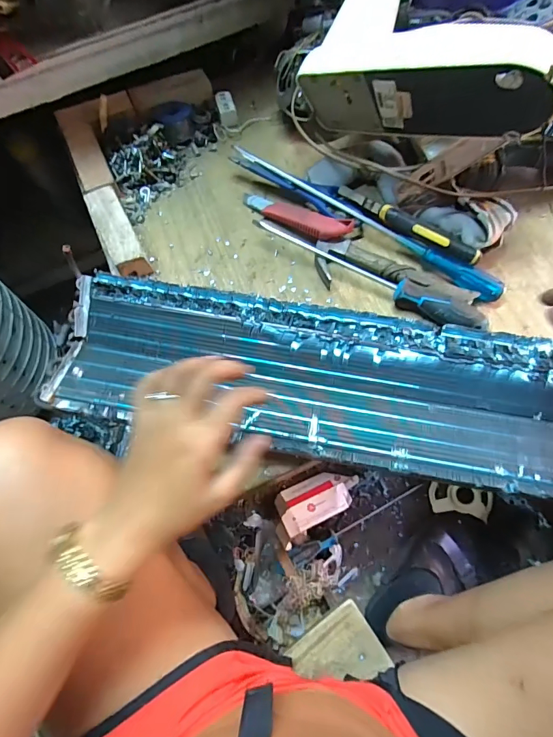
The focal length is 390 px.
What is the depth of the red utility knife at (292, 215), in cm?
51.1
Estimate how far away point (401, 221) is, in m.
0.475
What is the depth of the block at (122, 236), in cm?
50.2
